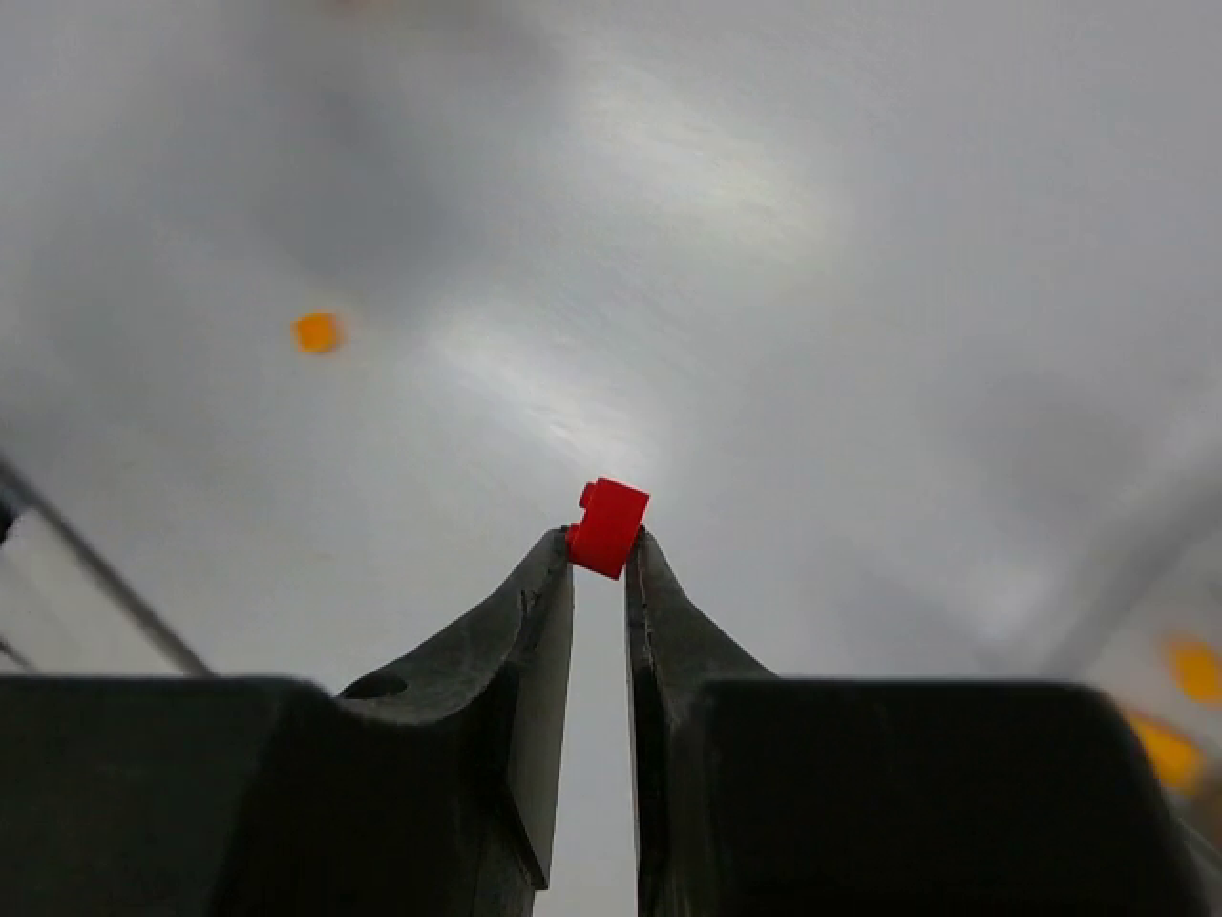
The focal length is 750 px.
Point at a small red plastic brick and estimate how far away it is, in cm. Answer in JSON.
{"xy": [600, 539], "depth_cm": 13.3}
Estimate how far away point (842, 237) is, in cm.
28.3
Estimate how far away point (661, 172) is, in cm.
30.3
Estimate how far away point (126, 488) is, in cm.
42.3
